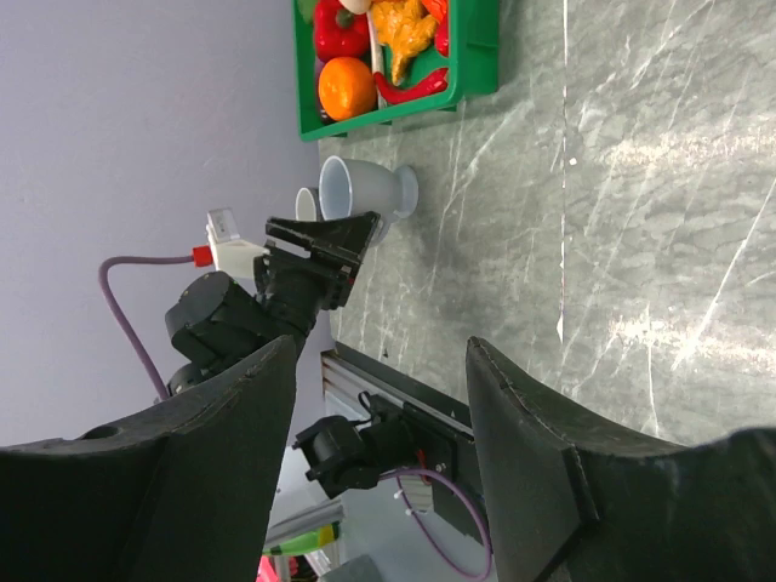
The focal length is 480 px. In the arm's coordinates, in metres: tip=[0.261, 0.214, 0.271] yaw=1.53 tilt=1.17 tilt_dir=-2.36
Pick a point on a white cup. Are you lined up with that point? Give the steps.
White cup: at (354, 187)
Spot straight below the gripper: (775, 276)
Offset right in the picture ≈ -0.355 m
Offset up in the picture ≈ 0.053 m
Picture right, in the arm's axes = (cos(yaw), sin(yaw)) = (cos(1.53), sin(1.53)) = (0.041, 0.999)
Picture up, in the arm's axes = (-sin(yaw), cos(yaw)) = (-0.999, 0.041)
Move = offset right × picture right + offset up × picture up = -0.355 × (0.041, 0.999) + 0.053 × (-0.999, 0.041) = (-0.068, -0.352) m
Goal = tip + move = (0.261, 0.214) + (-0.068, -0.352) = (0.193, -0.138) m
Length of the move = √((-0.068)² + (-0.352)²) = 0.359 m
Lined up (within 0.02 m)? 0.359 ≥ 0.02, so no
